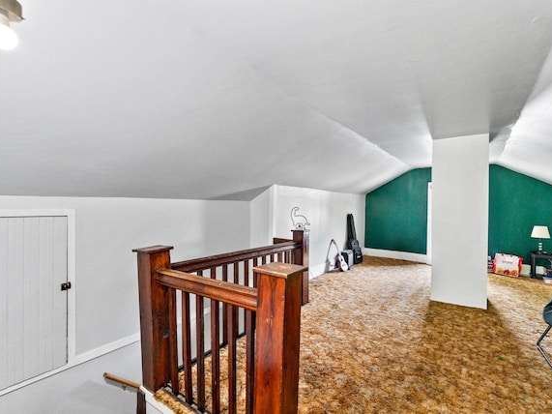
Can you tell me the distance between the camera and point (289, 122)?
299 cm

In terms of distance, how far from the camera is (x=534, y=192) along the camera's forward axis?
5.31 m

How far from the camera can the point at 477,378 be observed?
80.0 inches

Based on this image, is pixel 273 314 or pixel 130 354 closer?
pixel 273 314

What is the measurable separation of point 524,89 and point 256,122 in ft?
7.40

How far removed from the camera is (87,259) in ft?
10.1

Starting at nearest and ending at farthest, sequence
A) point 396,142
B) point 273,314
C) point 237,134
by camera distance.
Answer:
1. point 273,314
2. point 237,134
3. point 396,142

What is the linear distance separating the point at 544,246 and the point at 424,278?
2.50 metres

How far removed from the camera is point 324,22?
1.52 metres

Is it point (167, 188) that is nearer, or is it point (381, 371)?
point (381, 371)

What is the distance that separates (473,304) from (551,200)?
354 centimetres

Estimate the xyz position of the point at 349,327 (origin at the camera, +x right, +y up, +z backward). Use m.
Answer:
(0.77, -1.25, -2.91)

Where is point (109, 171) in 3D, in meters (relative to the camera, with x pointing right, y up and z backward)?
(-1.54, 0.33, -2.69)

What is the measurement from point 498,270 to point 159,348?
19.9 ft

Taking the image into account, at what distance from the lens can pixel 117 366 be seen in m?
3.25

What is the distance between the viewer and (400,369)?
7.09ft

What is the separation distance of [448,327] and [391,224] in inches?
171

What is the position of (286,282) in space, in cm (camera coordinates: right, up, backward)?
(5, -33, -121)

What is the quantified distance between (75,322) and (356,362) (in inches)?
111

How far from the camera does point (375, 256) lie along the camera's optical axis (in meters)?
7.12

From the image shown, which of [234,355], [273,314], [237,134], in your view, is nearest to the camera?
[273,314]

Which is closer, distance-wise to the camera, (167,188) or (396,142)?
(167,188)

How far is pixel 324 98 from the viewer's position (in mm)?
2605
